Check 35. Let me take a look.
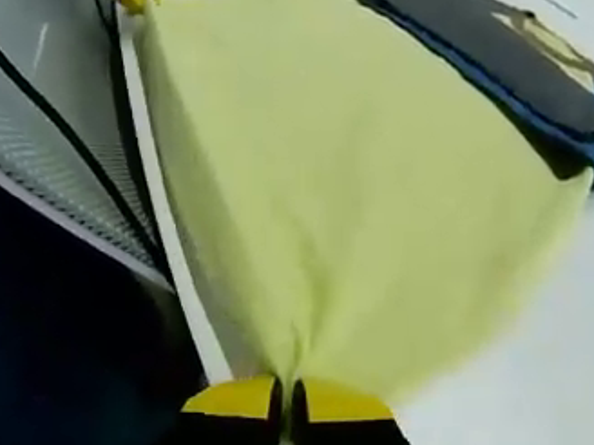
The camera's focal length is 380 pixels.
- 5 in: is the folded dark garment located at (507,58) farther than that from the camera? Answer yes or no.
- Yes.
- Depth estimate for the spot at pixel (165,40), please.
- 9.3 in.
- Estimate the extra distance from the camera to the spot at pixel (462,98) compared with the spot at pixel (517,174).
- 1.5 in.
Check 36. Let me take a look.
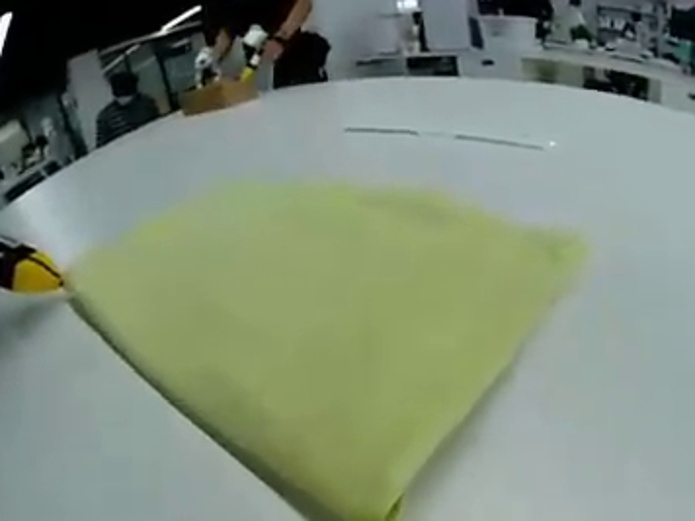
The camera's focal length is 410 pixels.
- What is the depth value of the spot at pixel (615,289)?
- 7.4 in.
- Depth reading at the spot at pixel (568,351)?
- 6.2 in.
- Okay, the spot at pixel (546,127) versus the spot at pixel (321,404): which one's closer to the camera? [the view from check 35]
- The spot at pixel (321,404).
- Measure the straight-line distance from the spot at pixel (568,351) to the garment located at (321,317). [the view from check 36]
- 4.8 in.
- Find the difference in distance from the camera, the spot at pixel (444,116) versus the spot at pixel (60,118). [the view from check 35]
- 2.9 in.
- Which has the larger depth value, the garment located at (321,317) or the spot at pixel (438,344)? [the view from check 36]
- The garment located at (321,317).
